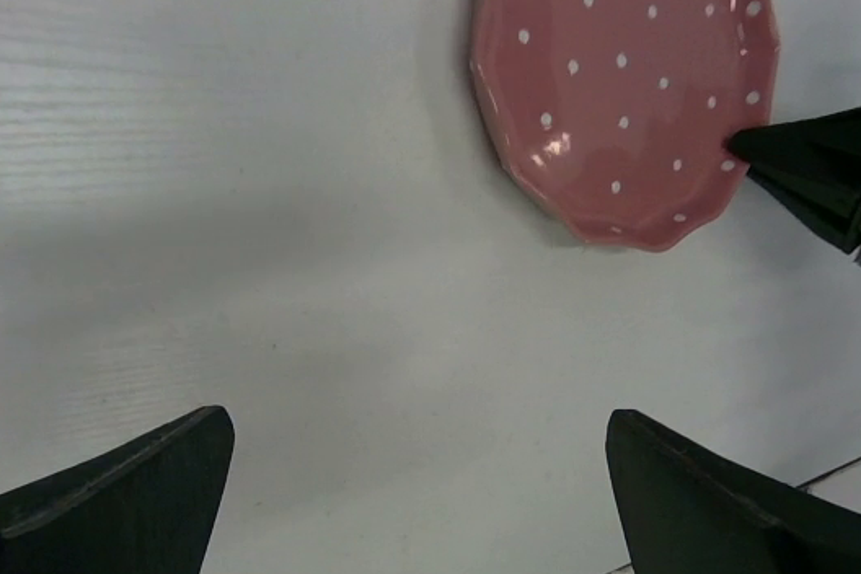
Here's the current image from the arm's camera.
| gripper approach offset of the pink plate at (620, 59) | 23.9 centimetres |
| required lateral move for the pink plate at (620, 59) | Right |
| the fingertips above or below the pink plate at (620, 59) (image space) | Below |
